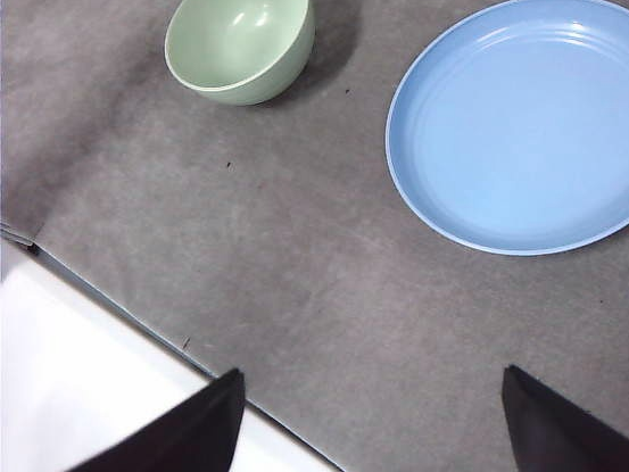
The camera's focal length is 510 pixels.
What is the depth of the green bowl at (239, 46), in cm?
45.8
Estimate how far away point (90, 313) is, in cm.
44.7
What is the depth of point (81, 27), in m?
0.58
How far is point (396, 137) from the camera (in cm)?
38.7
